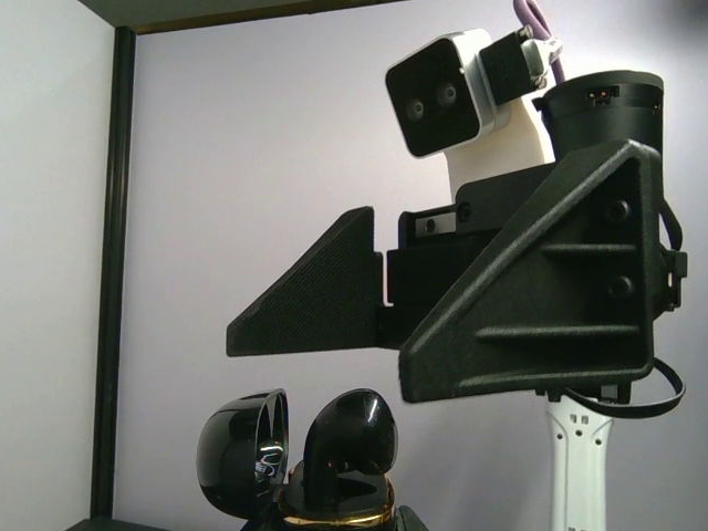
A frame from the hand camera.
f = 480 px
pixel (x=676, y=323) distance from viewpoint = 69.4cm
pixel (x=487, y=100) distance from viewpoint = 19.1cm
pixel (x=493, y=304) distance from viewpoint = 11.8cm
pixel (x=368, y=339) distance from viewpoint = 21.5cm
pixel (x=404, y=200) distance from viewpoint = 80.0cm
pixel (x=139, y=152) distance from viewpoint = 92.3cm
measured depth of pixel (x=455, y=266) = 20.3cm
